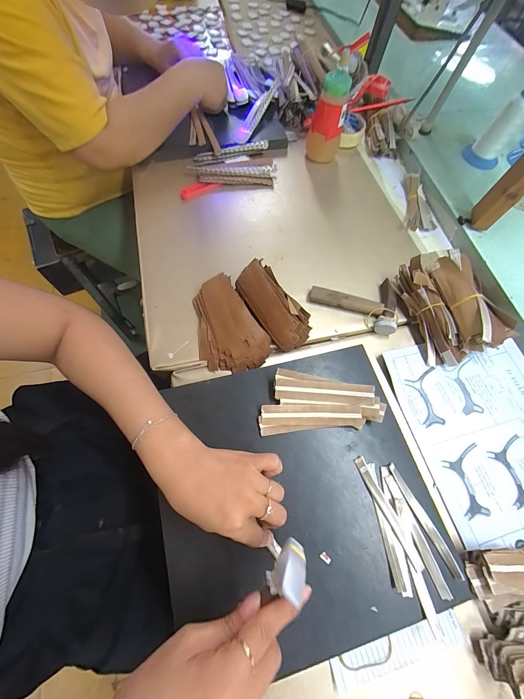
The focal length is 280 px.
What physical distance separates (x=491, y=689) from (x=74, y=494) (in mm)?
488

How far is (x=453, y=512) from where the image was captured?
34.0 centimetres

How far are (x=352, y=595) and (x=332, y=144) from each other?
69.5 centimetres

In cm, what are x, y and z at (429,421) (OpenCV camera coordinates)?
(23.0, 9.9, 38.1)

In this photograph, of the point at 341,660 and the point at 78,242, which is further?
the point at 78,242

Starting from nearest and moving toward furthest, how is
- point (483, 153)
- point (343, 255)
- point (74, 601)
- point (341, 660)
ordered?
point (341, 660)
point (74, 601)
point (343, 255)
point (483, 153)

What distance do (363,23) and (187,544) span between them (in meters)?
1.144

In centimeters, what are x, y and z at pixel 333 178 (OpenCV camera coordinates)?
(14.3, -33.9, 55.1)

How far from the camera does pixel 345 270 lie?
1.520 feet

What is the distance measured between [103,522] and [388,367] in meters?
0.431

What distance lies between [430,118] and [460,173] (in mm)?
128

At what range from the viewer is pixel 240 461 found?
0.279m

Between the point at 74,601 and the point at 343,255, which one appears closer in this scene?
the point at 74,601

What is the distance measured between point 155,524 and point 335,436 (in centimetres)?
28.4

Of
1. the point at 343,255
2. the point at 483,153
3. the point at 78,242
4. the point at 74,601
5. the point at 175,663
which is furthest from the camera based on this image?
the point at 78,242

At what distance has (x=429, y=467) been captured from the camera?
35.9 cm

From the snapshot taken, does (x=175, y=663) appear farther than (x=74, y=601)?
No

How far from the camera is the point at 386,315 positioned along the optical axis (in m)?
0.420

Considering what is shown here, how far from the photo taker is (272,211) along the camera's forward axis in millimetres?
505

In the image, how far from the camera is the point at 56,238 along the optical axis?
0.704 meters

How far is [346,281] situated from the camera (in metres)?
0.458

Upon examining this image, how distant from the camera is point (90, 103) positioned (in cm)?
39.7

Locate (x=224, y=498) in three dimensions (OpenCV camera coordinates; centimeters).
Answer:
(-3.3, 13.3, 24.8)
